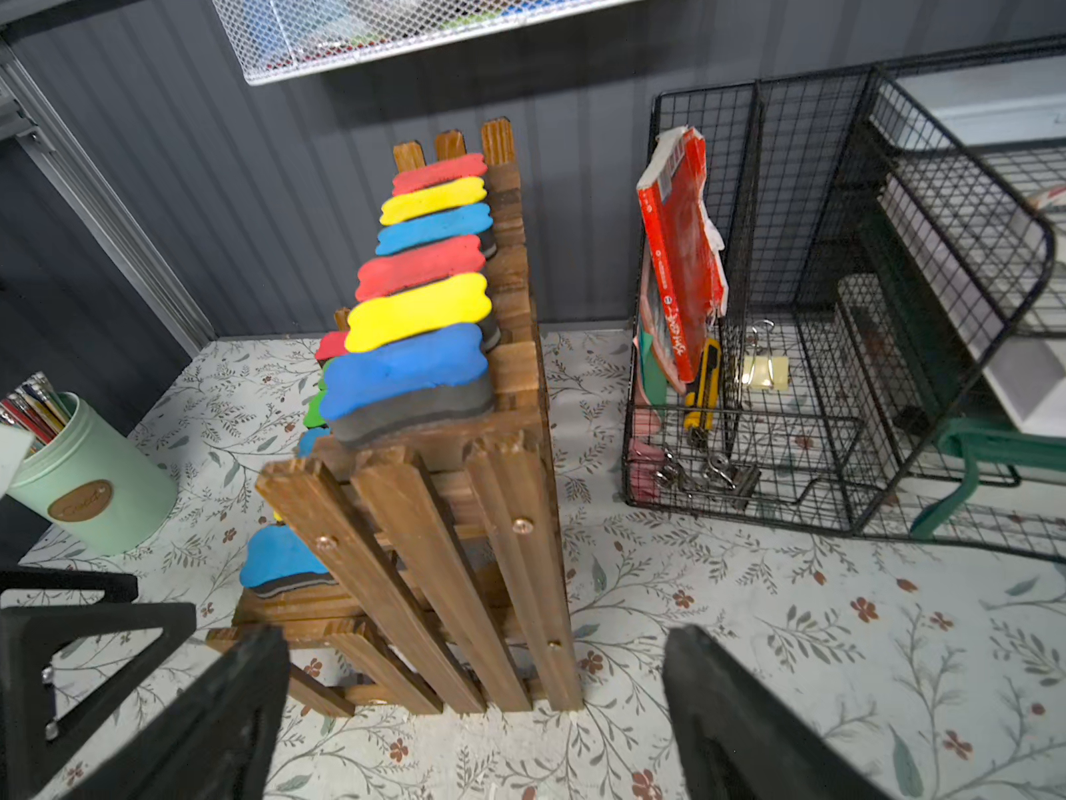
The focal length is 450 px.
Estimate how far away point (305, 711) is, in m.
0.379
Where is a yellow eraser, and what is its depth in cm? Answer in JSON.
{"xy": [462, 193], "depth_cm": 29.9}
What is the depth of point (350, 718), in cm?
36.9
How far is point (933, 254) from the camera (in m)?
0.340
